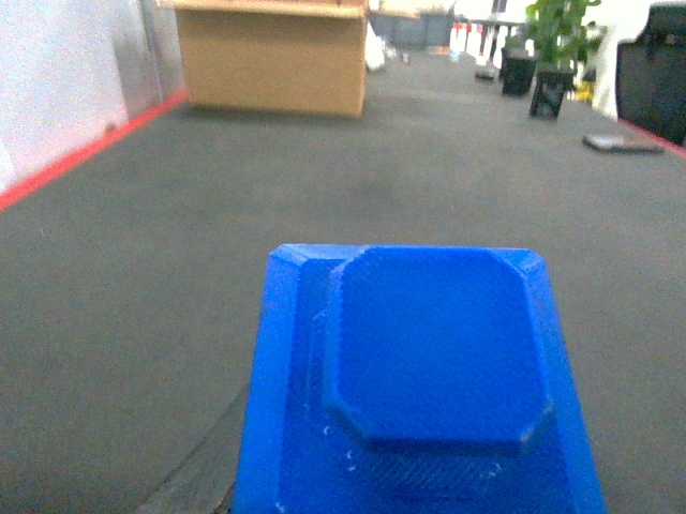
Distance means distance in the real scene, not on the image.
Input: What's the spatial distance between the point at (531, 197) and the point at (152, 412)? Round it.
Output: Measured in 3D, the distance from the point at (531, 197) to the point at (152, 412) is 66 cm.
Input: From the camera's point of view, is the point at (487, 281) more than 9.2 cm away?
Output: no
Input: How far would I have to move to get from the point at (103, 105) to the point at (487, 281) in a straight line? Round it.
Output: In the real scene, the point at (103, 105) and the point at (487, 281) are separated by 107 cm, point to point.
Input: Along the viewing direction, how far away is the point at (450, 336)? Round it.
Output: The z-distance from the camera to the point at (450, 336) is 6 cm.
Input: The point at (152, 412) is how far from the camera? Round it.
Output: The camera sees the point at (152, 412) at a depth of 34 cm.
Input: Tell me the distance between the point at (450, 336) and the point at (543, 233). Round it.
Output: distance from the point at (450, 336) to the point at (543, 233) is roughly 63 cm
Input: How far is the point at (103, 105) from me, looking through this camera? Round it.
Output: Judging by eye, the point at (103, 105) is 92 cm from the camera.
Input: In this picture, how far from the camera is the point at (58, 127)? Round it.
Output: Along the camera's viewing axis, the point at (58, 127) is 79 cm out.
